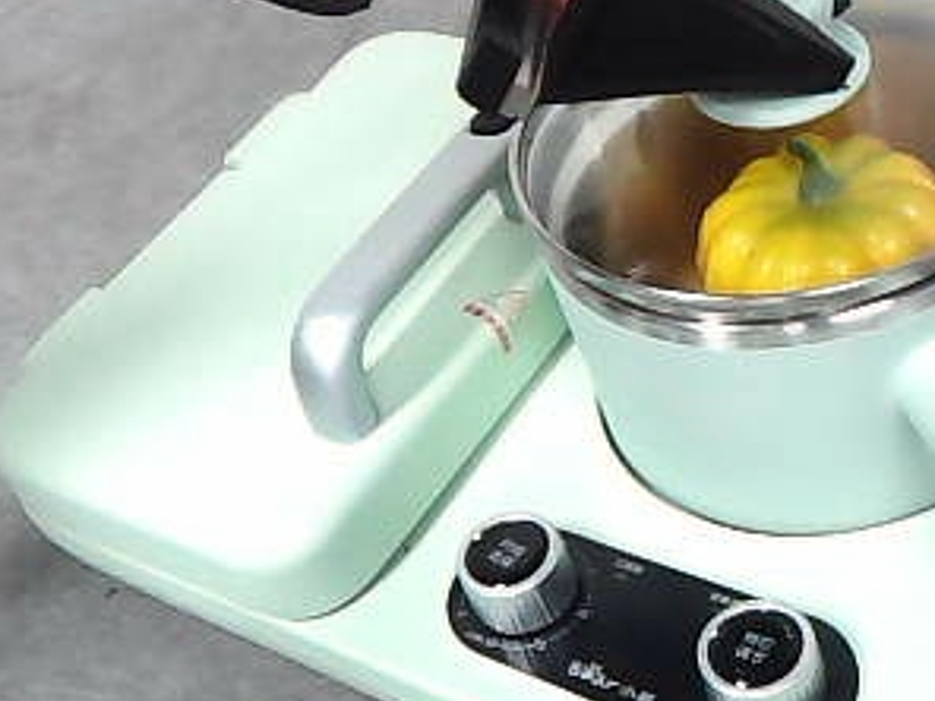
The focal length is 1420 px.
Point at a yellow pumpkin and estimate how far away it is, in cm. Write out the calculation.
Position in the image: (822, 213)
Edges: (700, 243), (933, 176)
Span in pixels = √((933 - 700)² + (243 - 176)²) = 242 px
Actual span ≈ 7.4 cm
Depth = focal length · actual span / span in pixels = 1420 · 7.4 / 242 = 43.4 cm
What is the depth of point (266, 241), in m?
0.524
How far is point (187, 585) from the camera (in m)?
0.476
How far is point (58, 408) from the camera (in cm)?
49.4
